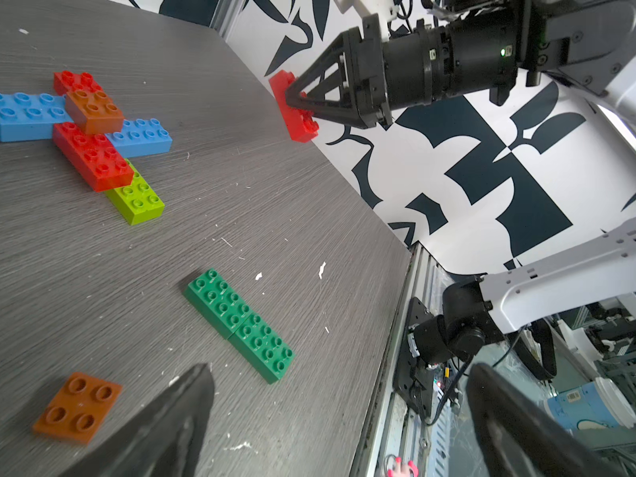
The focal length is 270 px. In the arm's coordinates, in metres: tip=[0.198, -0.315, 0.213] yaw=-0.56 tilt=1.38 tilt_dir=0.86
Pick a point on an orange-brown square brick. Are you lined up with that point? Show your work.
Orange-brown square brick: pixel (77, 406)
Where the gripper would land if lowered straight down: (173, 474)
Error right in the image ~ -0.077 m
Error up in the image ~ 0.023 m
Image right, in the arm's axes = (cos(yaw), sin(yaw)) = (cos(-0.56), sin(-0.56)) = (0.847, -0.531)
Image up, in the arm's axes = (-sin(yaw), cos(yaw)) = (0.531, 0.847)
Move = error right * image right + error up * image up = -0.077 * (0.847, -0.531) + 0.023 * (0.531, 0.847) = (-0.053, 0.060) m
New position = tip + move = (0.198, -0.315) + (-0.053, 0.060) = (0.145, -0.255) m
Distance to move = sqrt((-0.053)**2 + 0.060**2) = 0.080 m
Lined up (within 0.02 m)? 0.080 >= 0.02, so no
